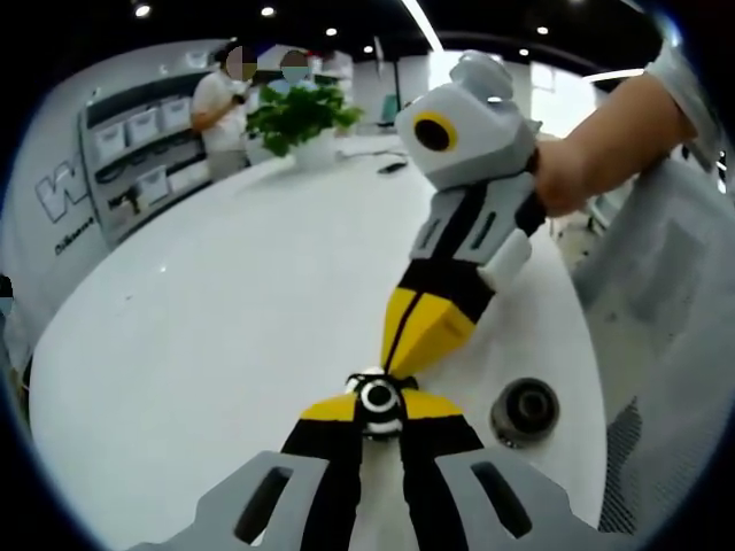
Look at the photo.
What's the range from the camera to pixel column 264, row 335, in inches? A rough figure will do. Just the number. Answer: 7
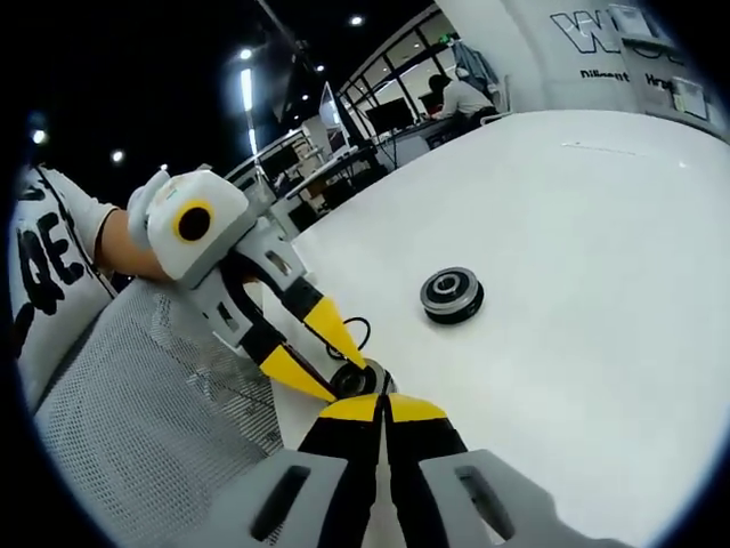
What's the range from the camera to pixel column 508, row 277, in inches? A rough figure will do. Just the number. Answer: 6
